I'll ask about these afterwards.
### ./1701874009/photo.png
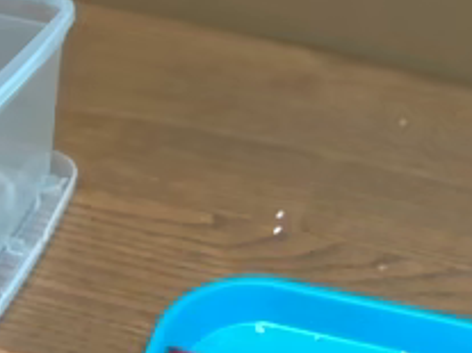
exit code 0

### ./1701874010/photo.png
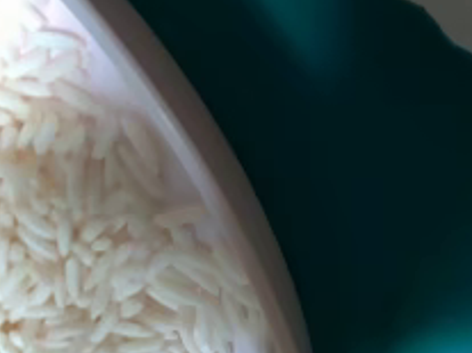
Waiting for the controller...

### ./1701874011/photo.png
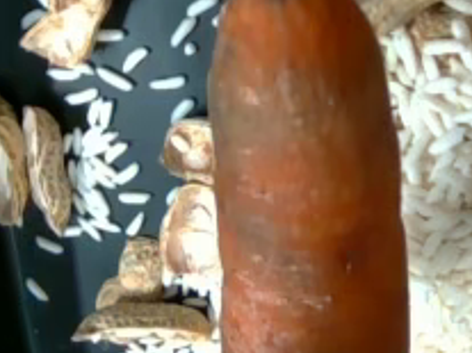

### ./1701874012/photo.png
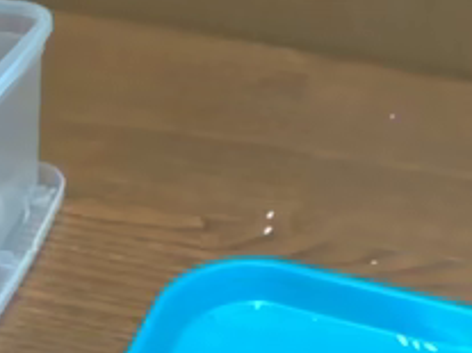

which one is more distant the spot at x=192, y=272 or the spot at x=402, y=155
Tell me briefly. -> Farther: the spot at x=402, y=155
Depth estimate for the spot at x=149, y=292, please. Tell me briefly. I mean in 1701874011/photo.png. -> It's 15.8 cm away.
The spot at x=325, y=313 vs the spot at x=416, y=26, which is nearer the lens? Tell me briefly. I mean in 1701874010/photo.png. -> The spot at x=416, y=26.
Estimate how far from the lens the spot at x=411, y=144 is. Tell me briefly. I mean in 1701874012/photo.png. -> About 49.1 cm from the camera.
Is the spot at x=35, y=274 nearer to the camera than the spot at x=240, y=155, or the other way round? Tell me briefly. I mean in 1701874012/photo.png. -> The spot at x=35, y=274 is the nearer one.
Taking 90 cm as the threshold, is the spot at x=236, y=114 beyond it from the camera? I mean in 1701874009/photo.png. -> nope
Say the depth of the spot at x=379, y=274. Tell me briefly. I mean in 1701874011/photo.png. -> 7.1 cm from the camera.
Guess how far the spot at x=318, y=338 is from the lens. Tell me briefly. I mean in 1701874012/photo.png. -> 32.8 cm, roughly.
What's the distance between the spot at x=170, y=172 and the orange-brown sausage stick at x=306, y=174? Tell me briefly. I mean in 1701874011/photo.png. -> Best guess: 7.8 cm.
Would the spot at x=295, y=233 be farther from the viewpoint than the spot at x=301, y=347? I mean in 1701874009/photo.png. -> yep
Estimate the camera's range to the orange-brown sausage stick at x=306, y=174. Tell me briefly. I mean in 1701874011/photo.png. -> 6.6 cm from the camera.
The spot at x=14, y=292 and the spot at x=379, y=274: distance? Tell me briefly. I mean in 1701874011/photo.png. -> It comes to 12.4 cm.
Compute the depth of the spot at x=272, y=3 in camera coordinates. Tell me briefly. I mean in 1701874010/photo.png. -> The spot at x=272, y=3 sits about 8.3 cm away.
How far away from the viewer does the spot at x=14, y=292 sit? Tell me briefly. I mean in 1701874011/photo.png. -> About 17.6 cm from the camera.
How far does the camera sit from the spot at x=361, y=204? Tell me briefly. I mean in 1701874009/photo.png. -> Maybe 43.3 cm.
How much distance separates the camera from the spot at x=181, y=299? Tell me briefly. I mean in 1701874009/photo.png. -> The spot at x=181, y=299 sits about 32.3 cm away.
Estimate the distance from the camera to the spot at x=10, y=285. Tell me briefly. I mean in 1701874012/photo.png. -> It's about 34.0 cm away.
